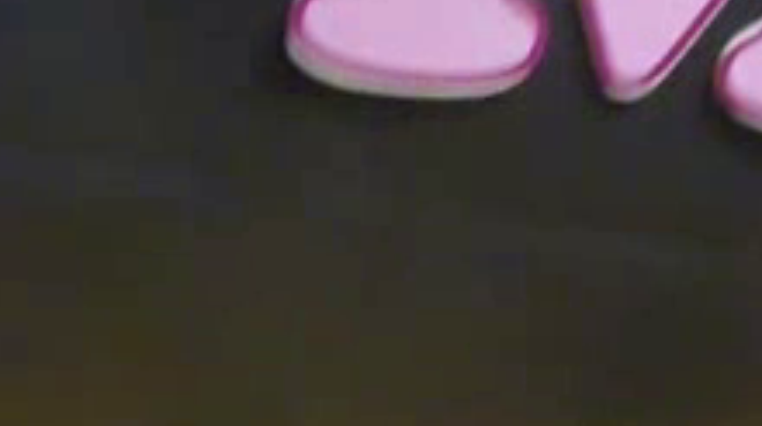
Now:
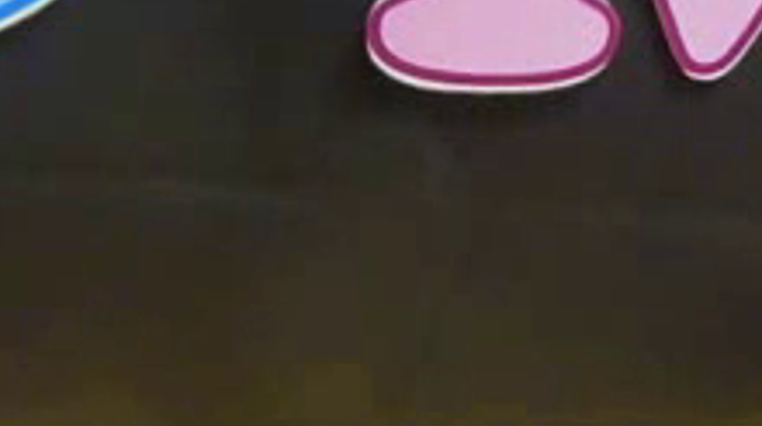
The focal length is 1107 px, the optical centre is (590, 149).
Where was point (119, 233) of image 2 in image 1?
[14, 211]
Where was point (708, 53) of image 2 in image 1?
[632, 69]
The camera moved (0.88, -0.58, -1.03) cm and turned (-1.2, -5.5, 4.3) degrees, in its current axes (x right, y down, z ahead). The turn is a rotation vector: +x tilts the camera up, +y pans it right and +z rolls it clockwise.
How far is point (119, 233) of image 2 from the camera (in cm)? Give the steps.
Same point in image 1: (14, 211)
Lens distortion: too large to triangulate
Estimated depth ~ 51.4 cm
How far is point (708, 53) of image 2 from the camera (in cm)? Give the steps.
Same point in image 1: (632, 69)
Lens distortion: too large to triangulate
Estimated depth ~ 52.6 cm
